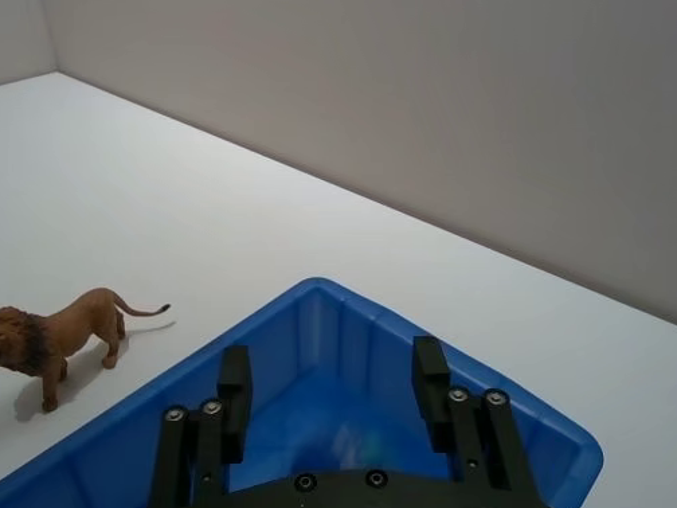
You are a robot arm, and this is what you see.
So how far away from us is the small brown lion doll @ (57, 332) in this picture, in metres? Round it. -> The small brown lion doll @ (57, 332) has a depth from the camera of 0.31 m.
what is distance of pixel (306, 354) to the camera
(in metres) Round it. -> Pixel (306, 354) lies at roughly 0.34 m from the camera.
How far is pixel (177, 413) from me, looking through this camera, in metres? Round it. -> In camera coordinates, pixel (177, 413) has a depth of 0.15 m.
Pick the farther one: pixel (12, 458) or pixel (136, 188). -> Between pixel (12, 458) and pixel (136, 188), the more distant from the lens is pixel (136, 188).
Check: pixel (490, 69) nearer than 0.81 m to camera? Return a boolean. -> true
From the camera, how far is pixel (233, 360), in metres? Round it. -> The camera's distance to pixel (233, 360) comes out to 0.16 m.
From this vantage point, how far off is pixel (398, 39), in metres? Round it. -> The range from the camera to pixel (398, 39) is 0.45 m.
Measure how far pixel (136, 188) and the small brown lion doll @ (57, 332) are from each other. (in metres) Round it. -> From pixel (136, 188) to the small brown lion doll @ (57, 332) it is 0.26 m.
